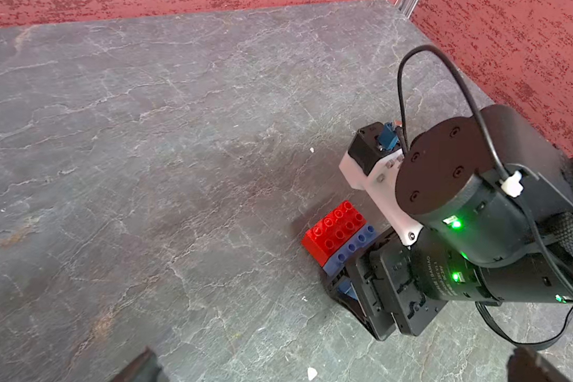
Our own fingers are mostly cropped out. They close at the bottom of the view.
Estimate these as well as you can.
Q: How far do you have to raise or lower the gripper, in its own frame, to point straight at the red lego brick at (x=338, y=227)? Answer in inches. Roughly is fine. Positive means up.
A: -5
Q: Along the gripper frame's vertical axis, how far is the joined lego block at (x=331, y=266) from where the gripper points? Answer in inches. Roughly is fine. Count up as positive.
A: -6
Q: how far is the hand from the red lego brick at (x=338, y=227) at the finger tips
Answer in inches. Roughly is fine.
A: 10
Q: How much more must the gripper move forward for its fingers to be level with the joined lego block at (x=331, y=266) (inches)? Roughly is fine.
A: 8
